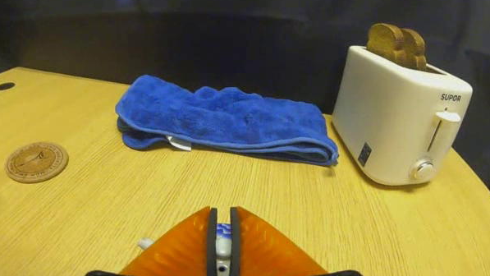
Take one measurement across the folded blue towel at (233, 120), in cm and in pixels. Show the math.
Real size: about 32.1 cm
Endpoints: (115, 110), (325, 128)
Size in pixels = sqrt((325 - 115)^2 + (128 - 110)^2) = 211 px
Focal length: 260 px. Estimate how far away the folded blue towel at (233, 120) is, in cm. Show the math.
Distance from the camera = focal length * real size / size in pixels = 260 * 32.1 / 211 = 39.6 cm
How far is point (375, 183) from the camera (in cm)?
28.5
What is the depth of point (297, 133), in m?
0.341
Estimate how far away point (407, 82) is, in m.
0.234
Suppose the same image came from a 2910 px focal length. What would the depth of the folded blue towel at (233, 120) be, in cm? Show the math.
Distance from the camera = focal length * real size / size in pixels = 2910 * 32.1 / 211 = 442.7 cm
